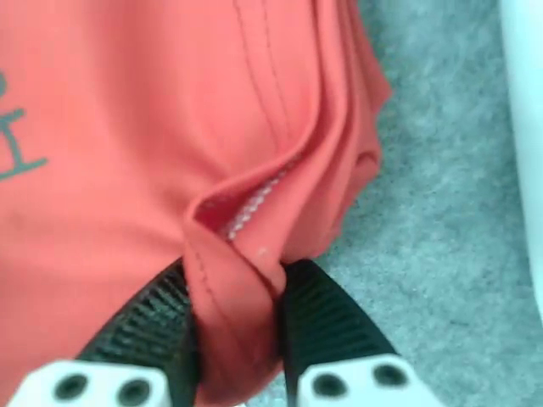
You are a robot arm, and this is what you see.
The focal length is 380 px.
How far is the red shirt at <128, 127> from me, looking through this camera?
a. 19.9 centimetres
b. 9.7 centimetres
b
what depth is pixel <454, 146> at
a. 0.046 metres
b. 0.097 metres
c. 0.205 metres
b
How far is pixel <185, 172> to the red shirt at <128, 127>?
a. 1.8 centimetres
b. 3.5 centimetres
a
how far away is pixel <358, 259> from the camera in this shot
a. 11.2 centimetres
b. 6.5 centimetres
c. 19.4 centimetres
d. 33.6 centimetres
a
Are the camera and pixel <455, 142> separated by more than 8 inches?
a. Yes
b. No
b
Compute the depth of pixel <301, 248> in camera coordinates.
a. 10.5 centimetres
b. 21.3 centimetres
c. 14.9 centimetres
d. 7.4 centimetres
a
